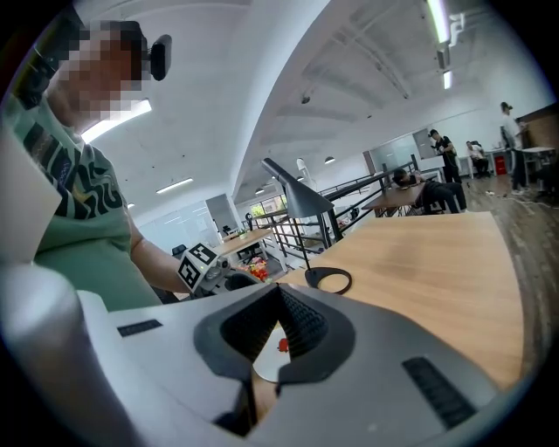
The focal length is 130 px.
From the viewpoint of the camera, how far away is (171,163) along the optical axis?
11.507 feet

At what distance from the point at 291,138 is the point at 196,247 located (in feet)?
19.606

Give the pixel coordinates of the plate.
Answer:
[265,369]

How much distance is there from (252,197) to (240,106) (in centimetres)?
505.5

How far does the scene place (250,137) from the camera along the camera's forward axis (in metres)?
1.762

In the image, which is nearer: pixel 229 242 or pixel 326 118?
pixel 229 242

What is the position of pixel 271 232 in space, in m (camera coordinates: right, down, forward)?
(-0.128, 0.195, 2.065)

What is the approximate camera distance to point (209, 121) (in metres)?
2.683

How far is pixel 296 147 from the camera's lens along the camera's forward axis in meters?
5.991

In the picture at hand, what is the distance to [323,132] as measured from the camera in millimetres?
5246

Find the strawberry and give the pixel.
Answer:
(282, 345)

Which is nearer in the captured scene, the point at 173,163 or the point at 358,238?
the point at 358,238

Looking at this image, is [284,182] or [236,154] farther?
[236,154]

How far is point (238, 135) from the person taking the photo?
7.377ft

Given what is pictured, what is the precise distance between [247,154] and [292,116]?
2728mm

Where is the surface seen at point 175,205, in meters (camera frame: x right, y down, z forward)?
(-3.970, -0.562, 4.256)

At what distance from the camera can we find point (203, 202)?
188.88 inches

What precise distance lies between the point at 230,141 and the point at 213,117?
77.0 centimetres

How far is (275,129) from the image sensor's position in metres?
4.087
